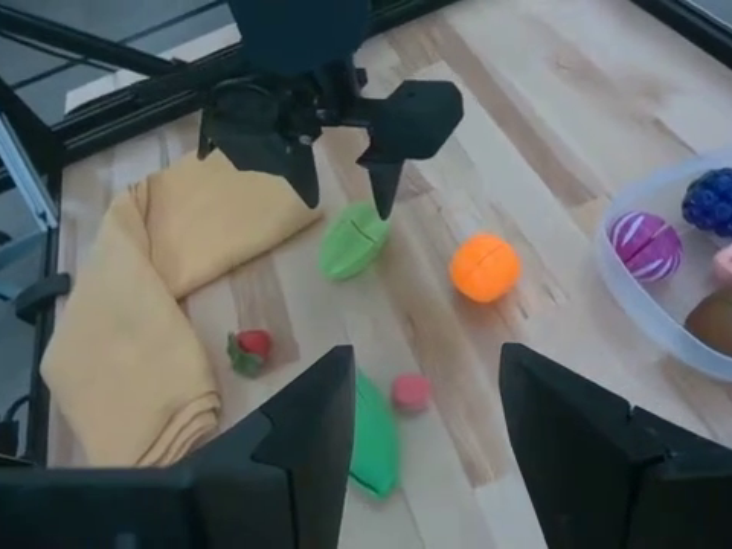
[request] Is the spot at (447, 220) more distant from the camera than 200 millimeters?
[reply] Yes.
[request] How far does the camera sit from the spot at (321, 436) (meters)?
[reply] Approx. 0.074 meters.
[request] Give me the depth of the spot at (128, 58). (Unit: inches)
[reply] Approx. 23.3 inches.
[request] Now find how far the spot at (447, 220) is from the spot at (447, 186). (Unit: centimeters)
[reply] Approx. 4.2 centimeters.
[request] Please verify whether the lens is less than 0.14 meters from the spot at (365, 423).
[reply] No.
